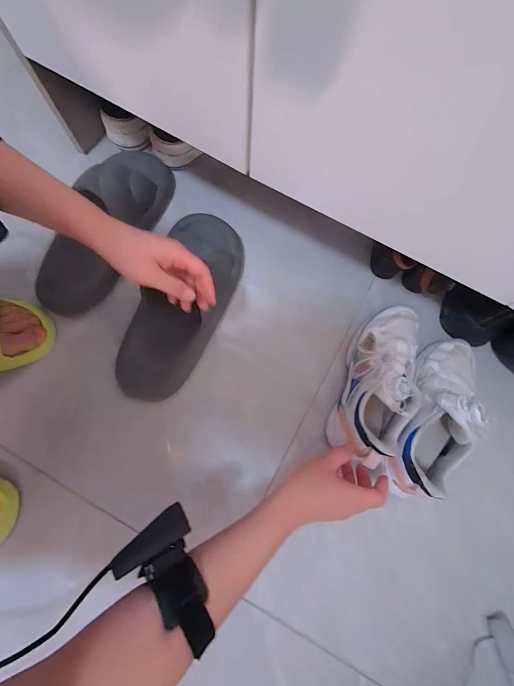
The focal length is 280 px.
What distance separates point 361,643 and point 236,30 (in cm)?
66.9

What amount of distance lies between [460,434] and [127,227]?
44.1 cm

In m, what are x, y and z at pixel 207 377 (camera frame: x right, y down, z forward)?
(-0.080, 0.056, 0.458)

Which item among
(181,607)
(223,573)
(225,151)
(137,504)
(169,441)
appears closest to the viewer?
(181,607)

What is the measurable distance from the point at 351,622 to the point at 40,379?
55.1cm

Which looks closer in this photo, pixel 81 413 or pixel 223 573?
pixel 223 573

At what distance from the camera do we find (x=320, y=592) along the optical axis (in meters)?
0.39

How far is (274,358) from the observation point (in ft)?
1.53

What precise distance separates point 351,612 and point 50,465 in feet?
1.51

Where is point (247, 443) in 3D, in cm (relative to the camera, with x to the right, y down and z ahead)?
(-1.4, 15.5, 43.5)

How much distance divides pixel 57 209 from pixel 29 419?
31.3 centimetres

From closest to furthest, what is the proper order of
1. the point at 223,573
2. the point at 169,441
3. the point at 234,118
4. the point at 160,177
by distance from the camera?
the point at 223,573
the point at 234,118
the point at 169,441
the point at 160,177

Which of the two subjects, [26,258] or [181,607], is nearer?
[181,607]

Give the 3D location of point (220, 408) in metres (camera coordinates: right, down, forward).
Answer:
(-0.058, 0.105, 0.453)

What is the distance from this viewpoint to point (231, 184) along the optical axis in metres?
0.50

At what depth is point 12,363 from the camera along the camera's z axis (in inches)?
16.10

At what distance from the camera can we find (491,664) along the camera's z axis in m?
0.36

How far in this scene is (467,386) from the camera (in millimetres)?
393

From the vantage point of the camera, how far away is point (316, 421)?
1.430 feet

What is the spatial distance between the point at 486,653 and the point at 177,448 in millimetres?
484

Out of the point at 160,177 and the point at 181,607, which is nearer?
the point at 181,607

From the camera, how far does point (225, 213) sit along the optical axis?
51.3cm

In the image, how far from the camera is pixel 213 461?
42.5 cm
